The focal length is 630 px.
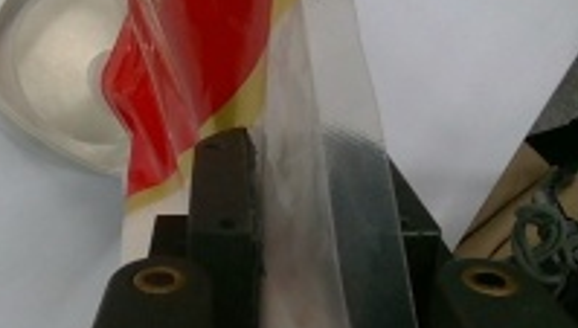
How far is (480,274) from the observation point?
81 mm

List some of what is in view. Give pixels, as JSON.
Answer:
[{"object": "plastic packet", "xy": [245, 15]}]

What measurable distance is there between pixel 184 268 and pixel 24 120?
13.4cm

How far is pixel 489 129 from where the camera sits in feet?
1.33

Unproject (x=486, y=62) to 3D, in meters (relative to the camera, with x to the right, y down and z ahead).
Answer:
(0.119, -0.062, 0.402)

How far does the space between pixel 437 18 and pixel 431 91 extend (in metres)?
0.04

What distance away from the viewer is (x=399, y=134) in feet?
1.23

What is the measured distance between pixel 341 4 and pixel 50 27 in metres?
0.16

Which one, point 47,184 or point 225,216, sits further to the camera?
point 47,184

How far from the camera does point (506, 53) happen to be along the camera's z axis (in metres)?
0.41

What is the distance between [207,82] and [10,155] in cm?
18.8

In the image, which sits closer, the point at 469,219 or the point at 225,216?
the point at 225,216

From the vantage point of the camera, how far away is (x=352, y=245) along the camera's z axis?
3.11 inches

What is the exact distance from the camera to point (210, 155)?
11.5cm

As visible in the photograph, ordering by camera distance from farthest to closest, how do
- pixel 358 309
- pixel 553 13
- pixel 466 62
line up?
pixel 553 13 → pixel 466 62 → pixel 358 309

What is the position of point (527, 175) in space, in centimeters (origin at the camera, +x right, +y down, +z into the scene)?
(17.3, 0.9, 48.5)

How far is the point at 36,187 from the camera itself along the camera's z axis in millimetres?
286

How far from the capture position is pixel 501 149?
40.9 cm
